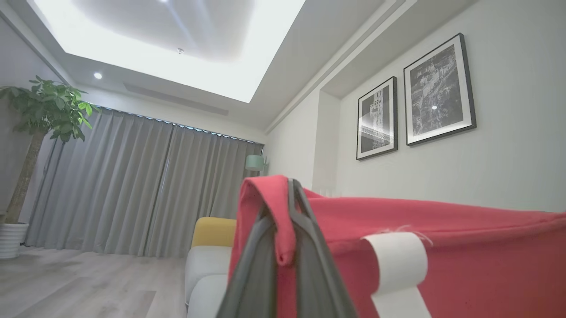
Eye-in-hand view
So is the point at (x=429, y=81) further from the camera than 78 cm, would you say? yes
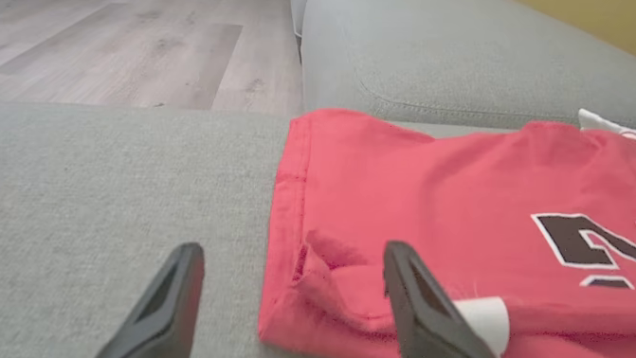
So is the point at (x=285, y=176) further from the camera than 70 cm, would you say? no
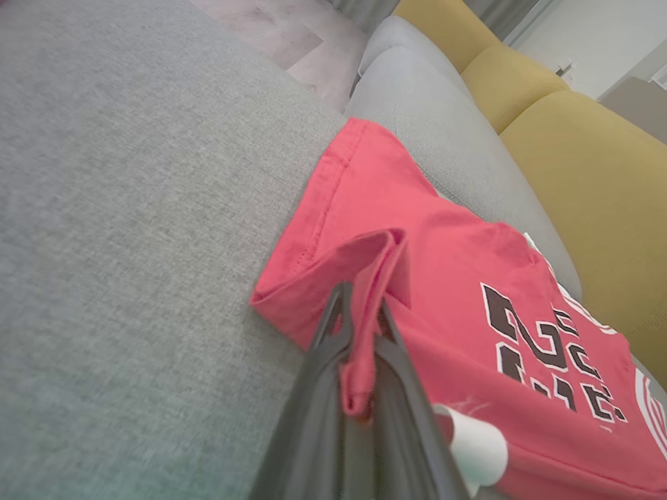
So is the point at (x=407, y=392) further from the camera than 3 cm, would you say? yes
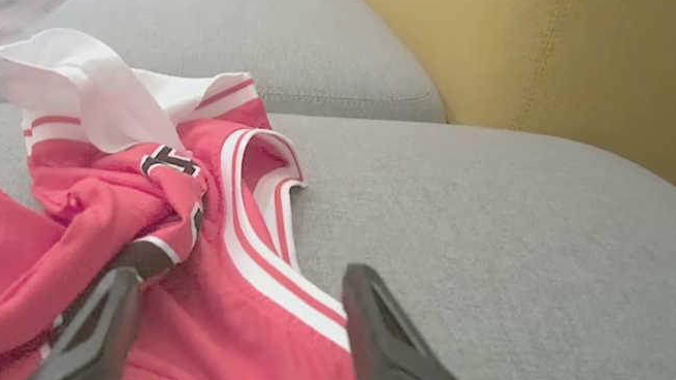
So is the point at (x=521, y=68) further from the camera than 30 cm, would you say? yes
